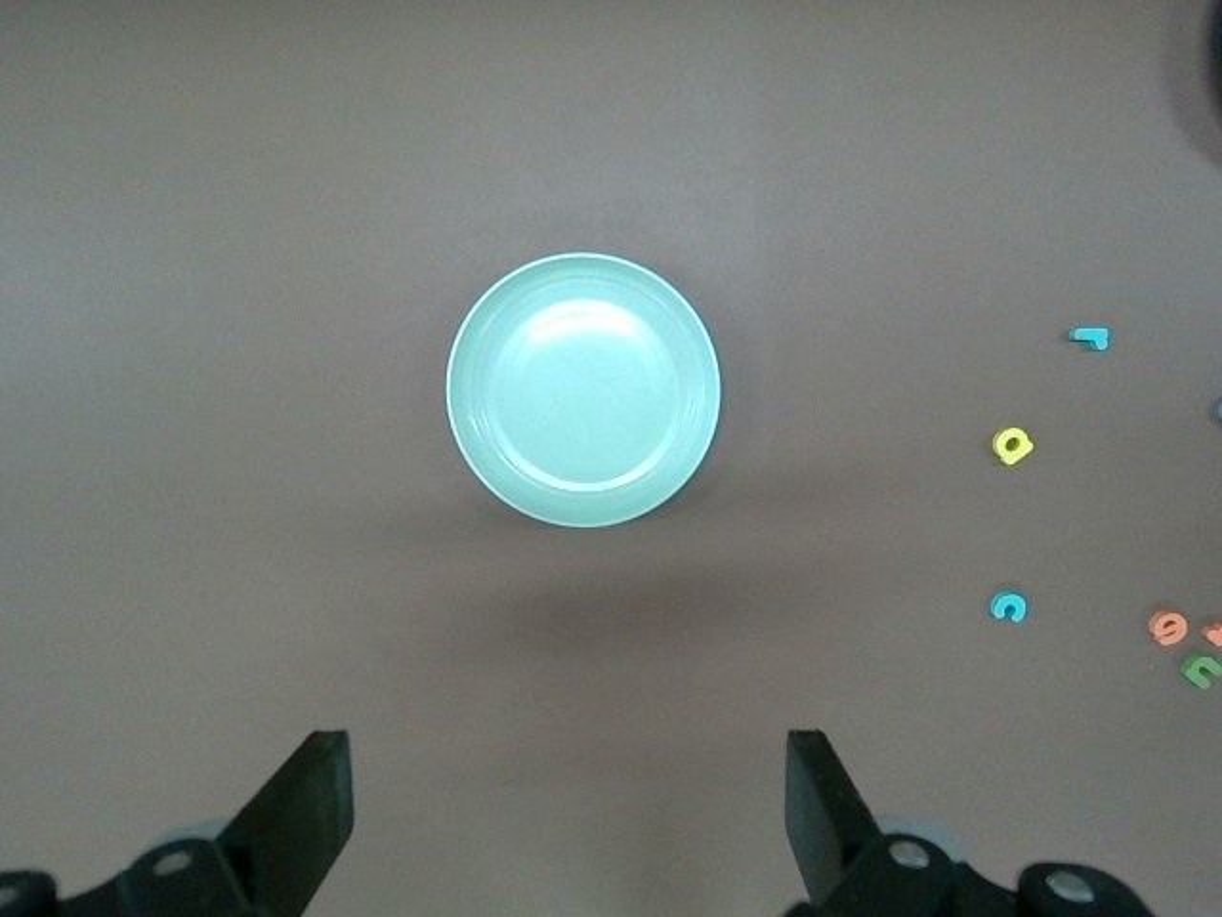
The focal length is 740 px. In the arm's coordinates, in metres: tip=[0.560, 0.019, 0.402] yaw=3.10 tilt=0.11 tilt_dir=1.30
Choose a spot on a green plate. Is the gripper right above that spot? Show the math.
Green plate: at (583, 386)
Spot straight below the gripper: (616, 447)
Gap right in the picture: about -0.024 m
Gap up in the picture: about 0.046 m
Picture right, in the arm's axes = (cos(yaw), sin(yaw)) = (cos(3.10), sin(3.10)) = (-0.999, 0.042)
Picture up, in the arm's axes = (-sin(yaw), cos(yaw)) = (-0.042, -0.999)
Move = gap right * picture right + gap up * picture up = -0.024 * (-0.999, 0.042) + 0.046 * (-0.042, -0.999) = (0.022, -0.047) m
New position = tip + move = (0.560, 0.019) + (0.022, -0.047) = (0.582, -0.028) m
Distance to move = sqrt(0.022^2 + (-0.047)^2) = 0.052 m
Lined up (within 0.02 m)? 0.052 >= 0.02, so no
